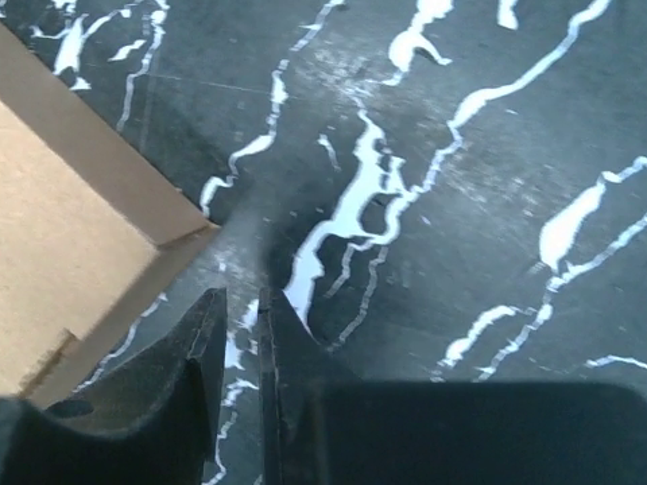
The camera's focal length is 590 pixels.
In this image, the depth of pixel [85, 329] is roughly 0.135m.
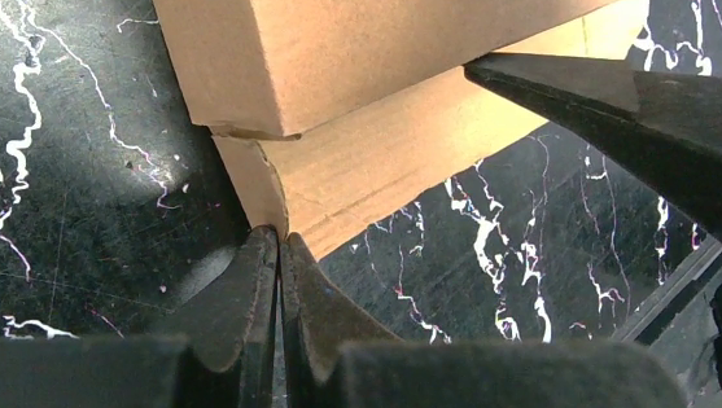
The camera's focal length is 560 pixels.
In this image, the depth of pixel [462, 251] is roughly 0.232m.
